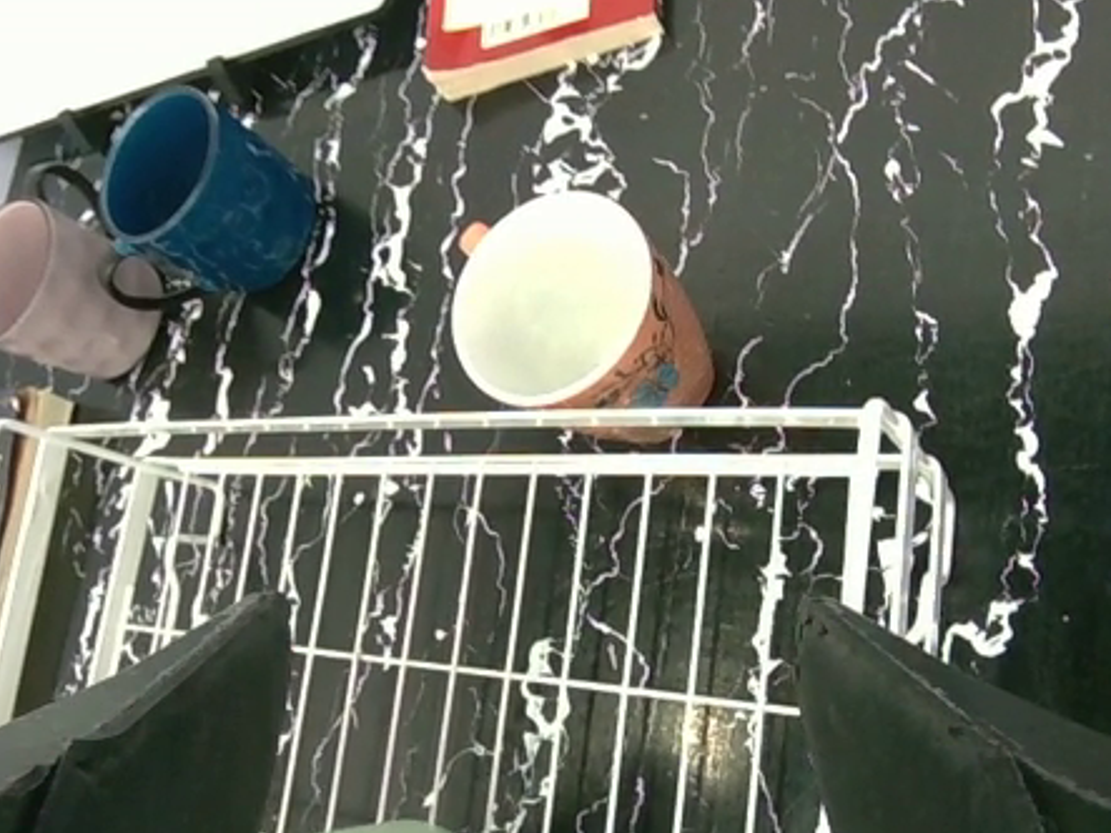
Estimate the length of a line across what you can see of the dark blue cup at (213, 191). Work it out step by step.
Real size ≈ 11.2 cm
Opposite edges: (102, 204), (309, 181)
Apparent size = √((309 − 102)² + (204 − 181)²) = 208 px
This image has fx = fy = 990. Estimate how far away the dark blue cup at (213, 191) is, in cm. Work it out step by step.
Depth = focal length × real size / apparent size = 990 × 11.2 / 208 = 53.3 cm
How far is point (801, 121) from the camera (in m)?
0.434
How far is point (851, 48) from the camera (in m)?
0.431
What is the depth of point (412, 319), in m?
0.519
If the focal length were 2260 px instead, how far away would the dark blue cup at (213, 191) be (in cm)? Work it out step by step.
Depth = focal length × real size / apparent size = 2260 × 11.2 / 208 = 121.7 cm
